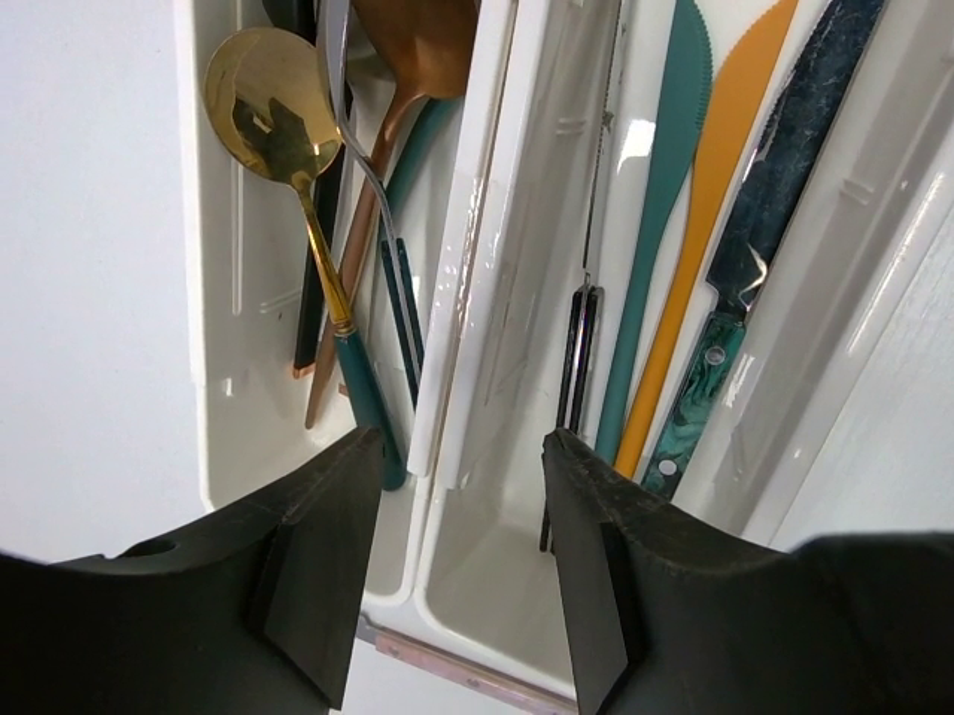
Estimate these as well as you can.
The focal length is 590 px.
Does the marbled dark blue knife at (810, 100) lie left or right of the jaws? It's right for the marbled dark blue knife at (810, 100).
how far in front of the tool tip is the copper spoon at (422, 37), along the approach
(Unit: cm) 8.6cm.
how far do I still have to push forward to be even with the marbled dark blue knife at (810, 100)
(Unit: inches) Around 2.8in to go.
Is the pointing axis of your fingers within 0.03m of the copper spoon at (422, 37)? No
